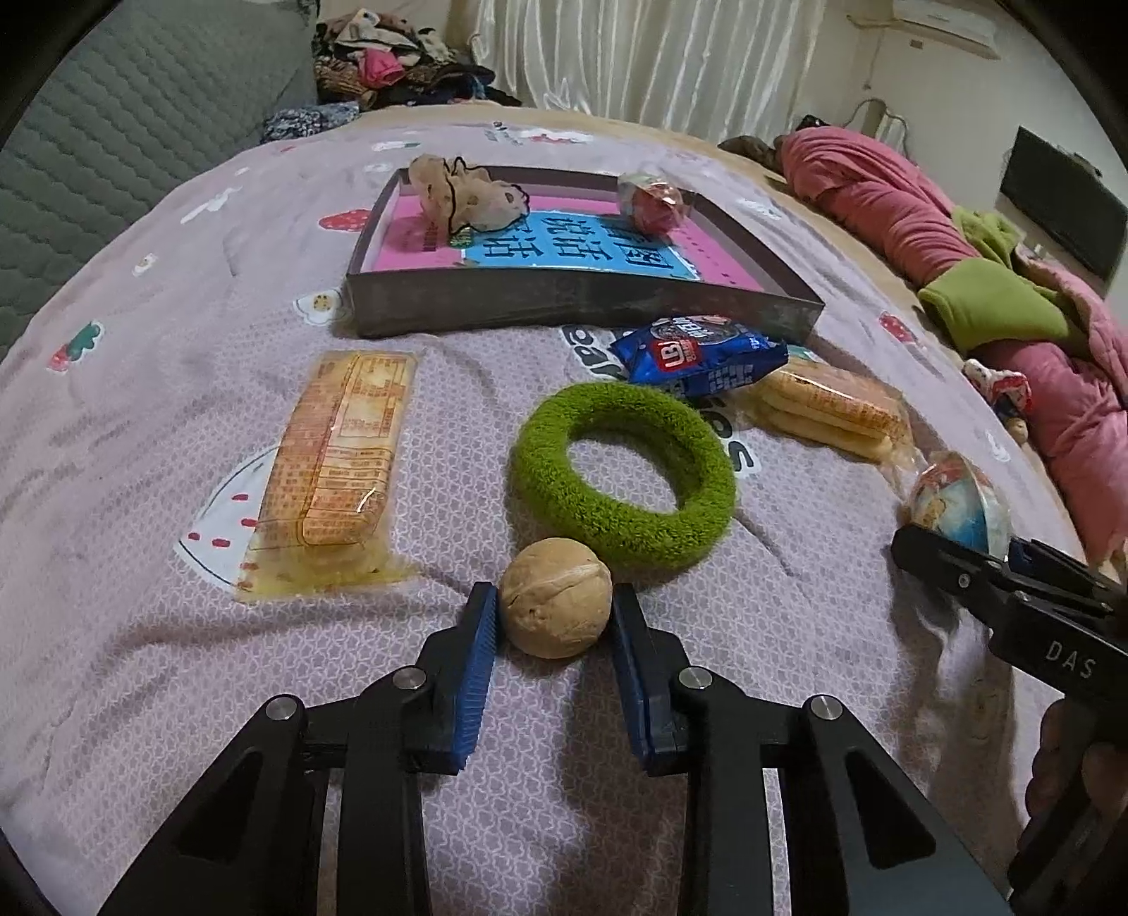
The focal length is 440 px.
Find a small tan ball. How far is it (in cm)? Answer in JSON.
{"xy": [555, 607], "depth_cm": 10.4}
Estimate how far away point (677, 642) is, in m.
0.09
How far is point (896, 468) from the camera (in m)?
0.18
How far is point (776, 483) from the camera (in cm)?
16.2
